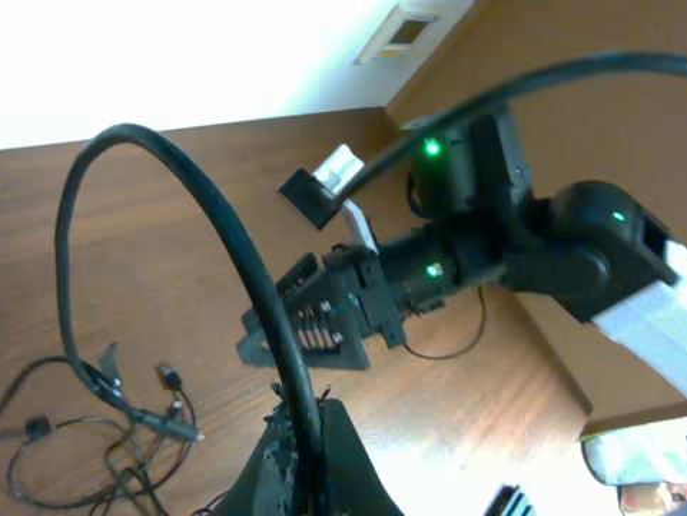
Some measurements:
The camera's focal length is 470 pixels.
Question: Can you tell me which is farther away, point (136,343) or point (36,437)?
[A] point (136,343) [B] point (36,437)
Answer: A

Question: Distance of point (646,234) from the lens?
[A] 8.1 inches [B] 11.6 inches
Answer: B

Question: Depth to point (156,169), please.
[A] 7.4 inches [B] 13.8 inches [C] 25.9 inches [D] 48.5 inches
Answer: C

